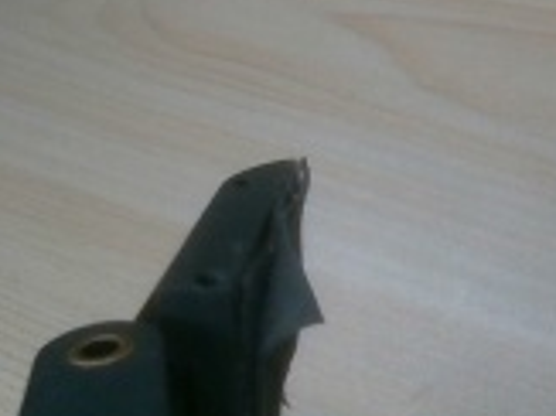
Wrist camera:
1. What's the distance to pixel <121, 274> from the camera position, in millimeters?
It's 188 mm away.
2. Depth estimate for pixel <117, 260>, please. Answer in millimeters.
About 190 mm.
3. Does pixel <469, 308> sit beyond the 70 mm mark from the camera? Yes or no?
yes
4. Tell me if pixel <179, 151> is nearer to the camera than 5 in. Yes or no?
no
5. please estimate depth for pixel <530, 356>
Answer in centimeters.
14.0 cm or so.
